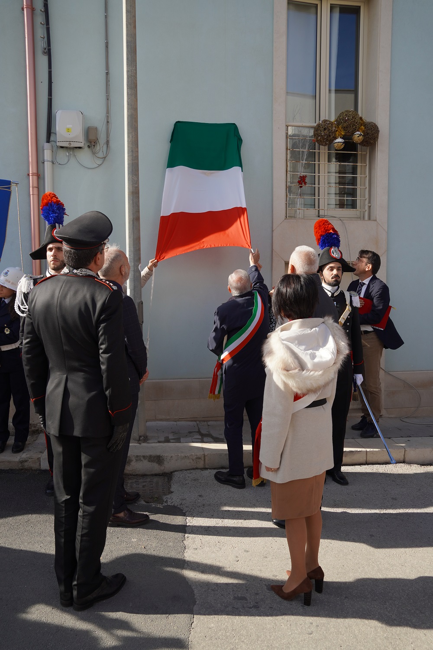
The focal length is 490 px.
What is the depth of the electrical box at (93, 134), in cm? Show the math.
Opposite edges: (92, 126), (92, 145)
True span ≈ 18.4 cm
Apparent span = 145 - 126 = 19 px
Distance = focal length * true span / apparent span = 490 * 18.4 / 19 = 474.5 cm
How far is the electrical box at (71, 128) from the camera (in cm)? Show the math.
Opposite edges: (70, 110), (70, 147)
True span ≈ 35.7 cm
Apparent span = 147 - 110 = 37 px
Distance = focal length * true span / apparent span = 490 * 35.7 / 37 = 472.8 cm
